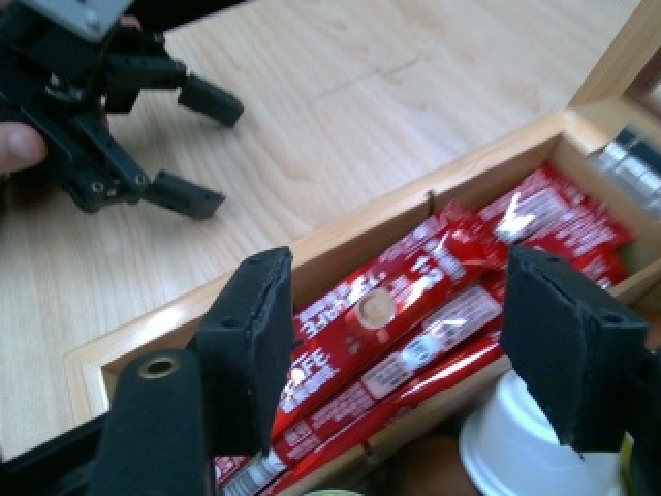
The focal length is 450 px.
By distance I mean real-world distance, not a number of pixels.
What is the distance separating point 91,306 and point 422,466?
0.670 feet

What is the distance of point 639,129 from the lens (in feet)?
0.565

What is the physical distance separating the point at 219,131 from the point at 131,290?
128 millimetres

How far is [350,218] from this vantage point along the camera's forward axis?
178 millimetres

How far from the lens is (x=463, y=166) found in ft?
0.606

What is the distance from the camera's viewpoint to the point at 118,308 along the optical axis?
259 millimetres

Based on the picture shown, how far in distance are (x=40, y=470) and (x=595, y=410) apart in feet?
0.275

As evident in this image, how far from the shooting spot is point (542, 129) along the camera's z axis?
0.190 metres

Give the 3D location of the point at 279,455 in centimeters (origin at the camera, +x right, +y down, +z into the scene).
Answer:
(-1.8, 7.6, 16.5)

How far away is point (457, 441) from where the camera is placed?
0.514 ft

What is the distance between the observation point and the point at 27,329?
261 millimetres

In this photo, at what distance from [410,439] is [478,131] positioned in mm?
213

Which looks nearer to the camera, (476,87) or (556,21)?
(476,87)

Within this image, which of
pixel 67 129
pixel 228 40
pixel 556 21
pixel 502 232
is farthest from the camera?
pixel 228 40

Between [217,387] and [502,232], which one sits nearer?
[217,387]

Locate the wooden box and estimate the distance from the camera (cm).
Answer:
(358, 240), 17.6 cm

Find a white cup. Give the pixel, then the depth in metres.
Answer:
(517,443), 0.133 metres

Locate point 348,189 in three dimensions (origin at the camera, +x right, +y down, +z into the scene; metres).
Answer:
(0.012, -0.037, 0.281)

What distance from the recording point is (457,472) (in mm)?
147
